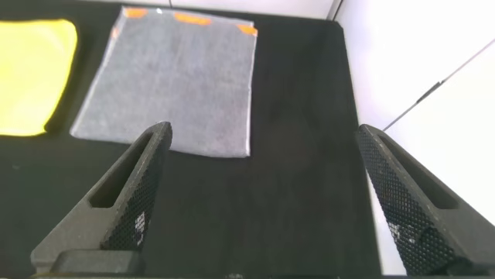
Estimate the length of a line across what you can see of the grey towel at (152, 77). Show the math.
True size ≈ 31.7 cm
Endpoints: (99, 70), (250, 91)
Apparent size = √((250 − 99)² + (91 − 70)²) = 152 px
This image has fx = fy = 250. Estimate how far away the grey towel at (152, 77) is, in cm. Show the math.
Distance from the camera = focal length × true size ÷ apparent size = 250 × 31.7 ÷ 152 = 52.1 cm
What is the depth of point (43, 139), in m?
0.456
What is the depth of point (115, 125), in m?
0.472
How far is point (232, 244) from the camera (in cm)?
40.0
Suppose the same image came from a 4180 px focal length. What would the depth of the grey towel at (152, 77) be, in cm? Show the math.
Distance from the camera = focal length × true size ÷ apparent size = 4180 × 31.7 ÷ 152 = 871.8 cm
